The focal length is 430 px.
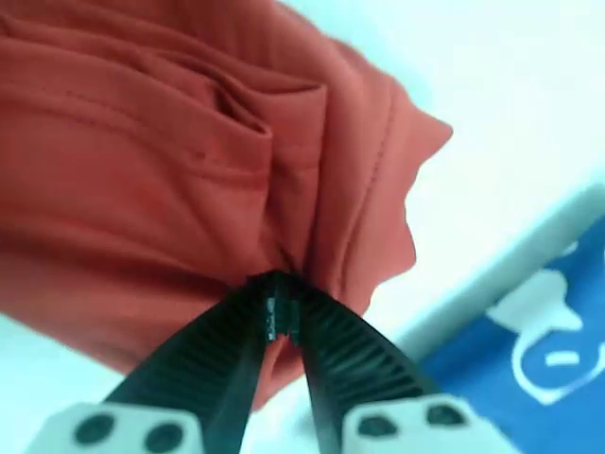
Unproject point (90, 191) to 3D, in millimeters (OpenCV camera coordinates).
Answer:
(-60, -10, 116)

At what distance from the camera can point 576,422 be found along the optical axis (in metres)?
0.13

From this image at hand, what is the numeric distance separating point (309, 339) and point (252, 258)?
1.23 inches

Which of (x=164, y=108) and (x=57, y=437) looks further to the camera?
(x=164, y=108)

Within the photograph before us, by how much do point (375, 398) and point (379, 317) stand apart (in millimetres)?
56

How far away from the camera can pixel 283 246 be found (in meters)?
0.12

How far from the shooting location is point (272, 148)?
11.3cm

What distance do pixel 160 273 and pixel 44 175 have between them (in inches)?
1.57

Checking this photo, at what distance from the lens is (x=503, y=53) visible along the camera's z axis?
0.11 meters

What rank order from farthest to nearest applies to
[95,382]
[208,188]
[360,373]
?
[95,382], [208,188], [360,373]

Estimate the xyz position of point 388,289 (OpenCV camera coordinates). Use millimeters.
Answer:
(24, 20, 135)

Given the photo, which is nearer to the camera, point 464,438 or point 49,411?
point 464,438

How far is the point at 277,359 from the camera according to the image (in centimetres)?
13.4

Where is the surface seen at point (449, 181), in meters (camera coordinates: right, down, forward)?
(0.040, -0.013, 0.124)

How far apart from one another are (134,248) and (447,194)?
0.09 meters

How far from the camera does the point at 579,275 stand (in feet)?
0.39

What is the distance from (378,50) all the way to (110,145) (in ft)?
0.24

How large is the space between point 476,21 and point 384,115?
34 millimetres

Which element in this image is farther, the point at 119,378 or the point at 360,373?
the point at 119,378

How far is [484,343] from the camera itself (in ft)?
0.42

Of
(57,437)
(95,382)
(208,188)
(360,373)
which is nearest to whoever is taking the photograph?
(57,437)

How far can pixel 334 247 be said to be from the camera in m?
0.12

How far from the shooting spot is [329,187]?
116 millimetres
